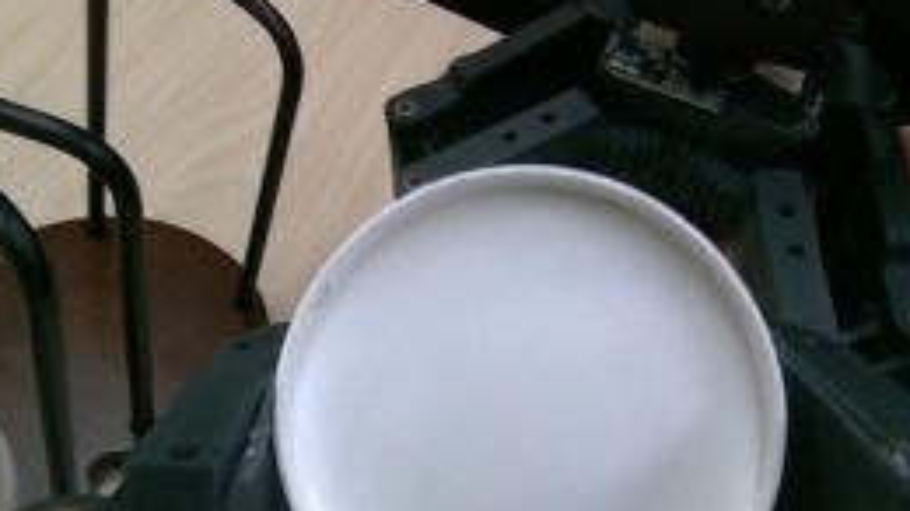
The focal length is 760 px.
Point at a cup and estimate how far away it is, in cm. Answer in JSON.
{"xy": [530, 404], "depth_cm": 7.8}
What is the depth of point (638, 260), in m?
0.080
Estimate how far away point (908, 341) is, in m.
0.133
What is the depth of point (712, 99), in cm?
16.0
